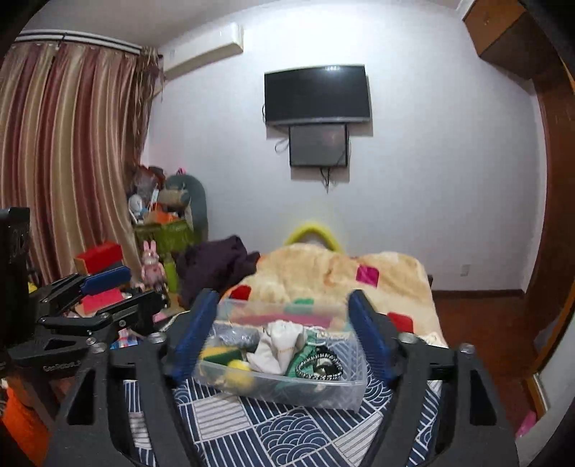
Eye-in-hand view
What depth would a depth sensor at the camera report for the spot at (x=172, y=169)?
1.86 m.
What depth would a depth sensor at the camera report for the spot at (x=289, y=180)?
1.58 m.
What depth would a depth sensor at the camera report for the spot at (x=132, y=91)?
1.45 m.
